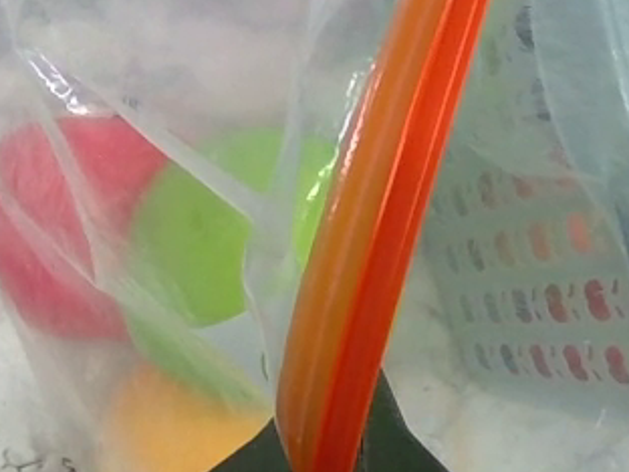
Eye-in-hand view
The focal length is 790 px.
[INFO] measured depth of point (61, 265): 304 mm.
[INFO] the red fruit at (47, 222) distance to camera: 306 mm.
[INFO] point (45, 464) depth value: 293 mm.
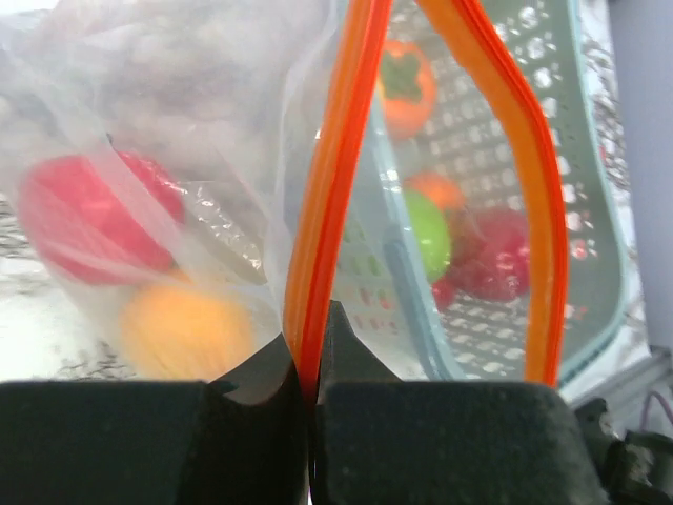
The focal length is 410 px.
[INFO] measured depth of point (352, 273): 255 mm.
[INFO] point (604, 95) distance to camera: 616 mm.
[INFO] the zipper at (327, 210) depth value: 84 mm.
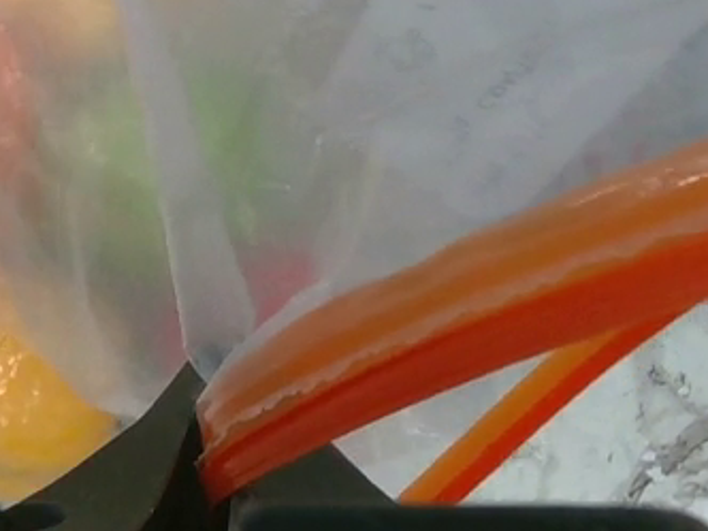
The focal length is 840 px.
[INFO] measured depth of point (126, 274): 306 mm.
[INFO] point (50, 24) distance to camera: 307 mm.
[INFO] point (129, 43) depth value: 318 mm.
